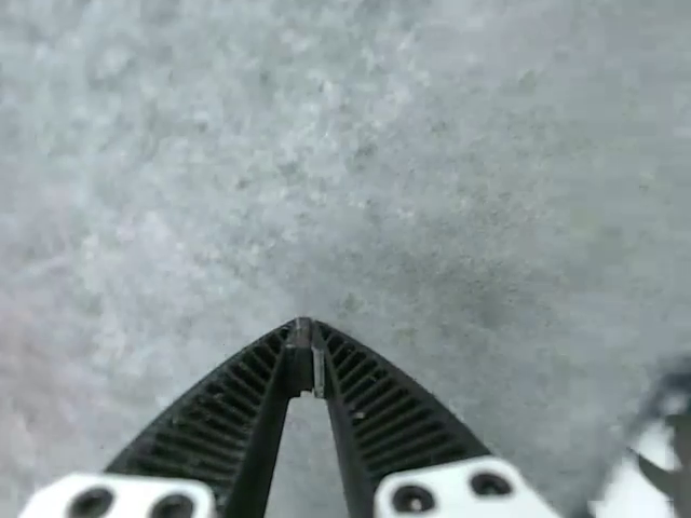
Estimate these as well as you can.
* **point column 195, row 422 distance from viewpoint:** 9.2 cm.
* **depth of point column 263, row 426:** 9.8 cm.
* **measured depth of point column 221, row 112:** 13.8 cm.
* **point column 302, row 357 z-depth:** 11.9 cm.
* **true distance point column 302, row 357 to point column 150, row 120:** 7.9 cm.
* **point column 390, row 431 depth (from camera):** 9.0 cm.
